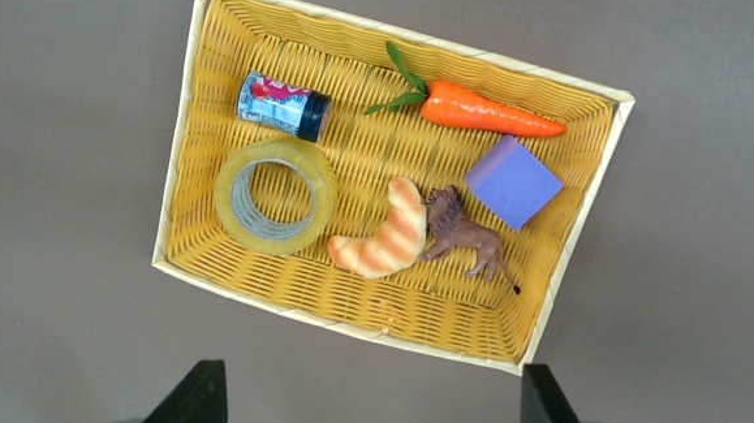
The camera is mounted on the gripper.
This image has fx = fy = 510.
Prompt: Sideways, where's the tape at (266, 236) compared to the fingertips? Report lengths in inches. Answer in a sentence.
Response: The off-center distance of the tape from the gripper centerline is 5.0in to the left.

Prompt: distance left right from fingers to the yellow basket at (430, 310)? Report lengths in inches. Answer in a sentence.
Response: For the fingers to line up with the yellow basket, the hand should shift 1.3in to the right.

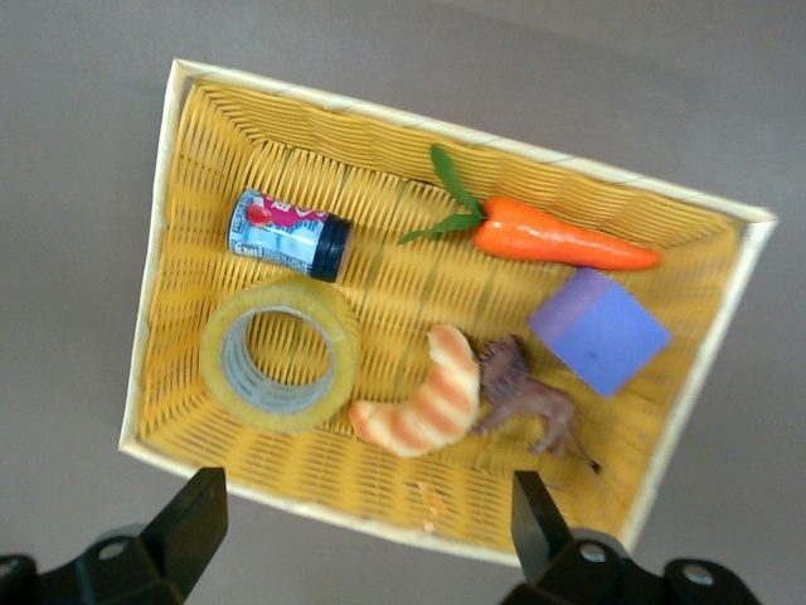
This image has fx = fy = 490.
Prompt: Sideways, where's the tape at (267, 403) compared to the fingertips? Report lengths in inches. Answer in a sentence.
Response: The off-center distance of the tape from the gripper centerline is 3.5in to the left.

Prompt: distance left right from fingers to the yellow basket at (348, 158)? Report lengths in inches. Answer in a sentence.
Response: For the fingers to line up with the yellow basket, the hand should shift 1.1in to the left.

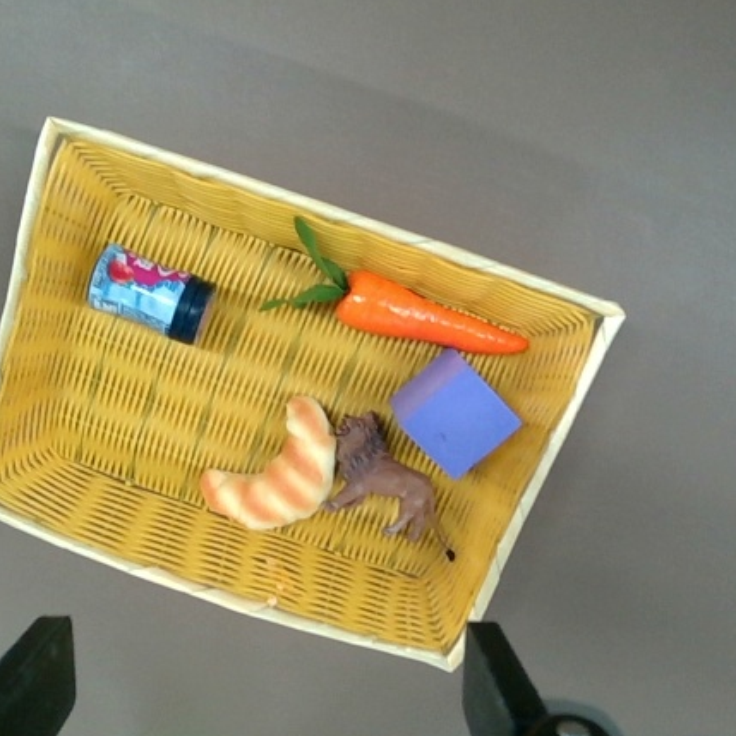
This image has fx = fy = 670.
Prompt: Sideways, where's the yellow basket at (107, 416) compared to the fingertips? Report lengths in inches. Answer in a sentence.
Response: The off-center distance of the yellow basket from the gripper centerline is 6.0in to the left.

